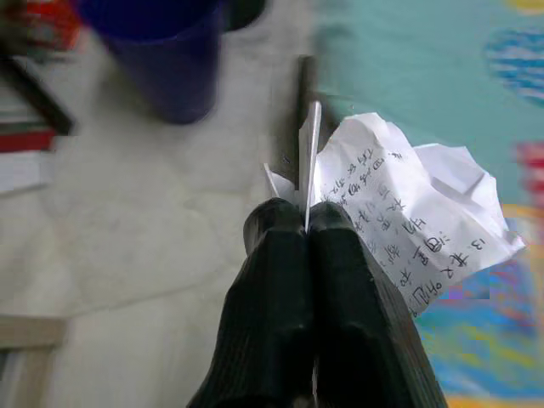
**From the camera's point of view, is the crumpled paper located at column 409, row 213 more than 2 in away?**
yes

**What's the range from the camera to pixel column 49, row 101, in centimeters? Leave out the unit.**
79.0

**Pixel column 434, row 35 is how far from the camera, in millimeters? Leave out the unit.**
433

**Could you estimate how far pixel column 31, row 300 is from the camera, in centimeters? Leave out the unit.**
75.4

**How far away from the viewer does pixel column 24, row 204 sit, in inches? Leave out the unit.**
32.0

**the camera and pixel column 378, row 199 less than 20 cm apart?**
yes

